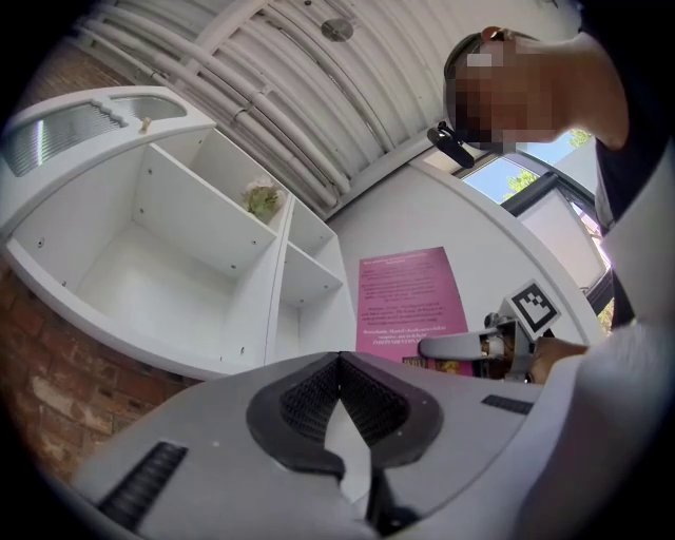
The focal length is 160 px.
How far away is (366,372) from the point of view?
77 millimetres

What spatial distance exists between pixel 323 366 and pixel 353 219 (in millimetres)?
1477

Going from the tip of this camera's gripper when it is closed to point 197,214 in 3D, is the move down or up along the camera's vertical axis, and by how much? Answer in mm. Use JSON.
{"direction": "up", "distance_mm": 190}

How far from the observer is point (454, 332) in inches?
7.15

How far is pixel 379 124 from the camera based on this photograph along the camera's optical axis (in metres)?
1.212

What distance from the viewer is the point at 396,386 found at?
0.060 metres

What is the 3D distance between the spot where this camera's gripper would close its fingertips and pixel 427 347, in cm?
13.8

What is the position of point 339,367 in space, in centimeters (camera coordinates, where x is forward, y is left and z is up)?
(9.9, 0.0, -6.7)

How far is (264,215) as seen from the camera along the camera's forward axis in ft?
1.752

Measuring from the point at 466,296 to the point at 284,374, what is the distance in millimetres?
800

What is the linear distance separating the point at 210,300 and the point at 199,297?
0.031m

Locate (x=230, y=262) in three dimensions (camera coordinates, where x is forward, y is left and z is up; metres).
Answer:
(0.436, 0.335, 0.024)

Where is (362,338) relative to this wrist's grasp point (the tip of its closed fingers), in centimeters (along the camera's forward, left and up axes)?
(12.8, -2.9, -5.4)

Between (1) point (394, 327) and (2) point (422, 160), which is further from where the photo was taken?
(2) point (422, 160)

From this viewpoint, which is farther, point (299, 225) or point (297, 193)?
point (297, 193)

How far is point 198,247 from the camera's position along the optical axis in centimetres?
37.4

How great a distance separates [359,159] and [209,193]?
1.646 m

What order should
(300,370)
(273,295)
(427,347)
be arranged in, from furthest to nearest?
(273,295)
(427,347)
(300,370)

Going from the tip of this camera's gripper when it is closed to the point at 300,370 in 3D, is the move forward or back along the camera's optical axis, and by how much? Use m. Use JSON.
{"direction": "back", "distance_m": 0.033}

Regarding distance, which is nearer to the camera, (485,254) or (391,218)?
(485,254)

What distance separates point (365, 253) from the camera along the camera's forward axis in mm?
1140

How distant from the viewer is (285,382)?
0.064 meters

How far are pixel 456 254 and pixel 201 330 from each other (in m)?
1.068

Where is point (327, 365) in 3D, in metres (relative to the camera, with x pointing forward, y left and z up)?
(0.089, 0.007, -0.059)

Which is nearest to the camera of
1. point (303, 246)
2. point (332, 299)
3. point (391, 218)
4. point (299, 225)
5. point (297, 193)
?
point (332, 299)

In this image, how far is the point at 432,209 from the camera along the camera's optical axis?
3.084ft

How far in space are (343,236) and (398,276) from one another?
1.192m
